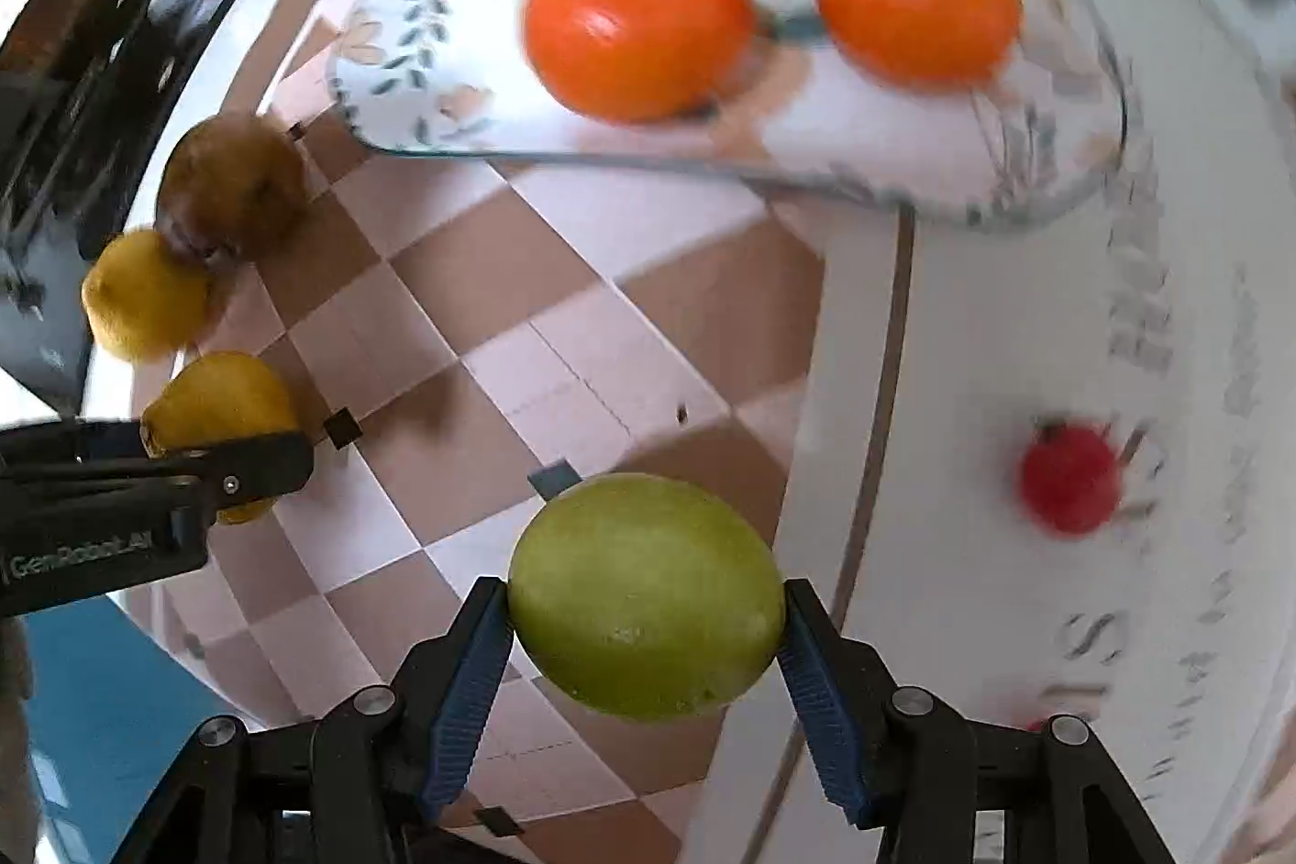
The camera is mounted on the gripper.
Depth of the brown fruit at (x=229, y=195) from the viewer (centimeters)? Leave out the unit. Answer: 13.6
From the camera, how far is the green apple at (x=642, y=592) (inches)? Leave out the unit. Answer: 3.7
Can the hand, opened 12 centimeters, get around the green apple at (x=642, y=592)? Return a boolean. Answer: True
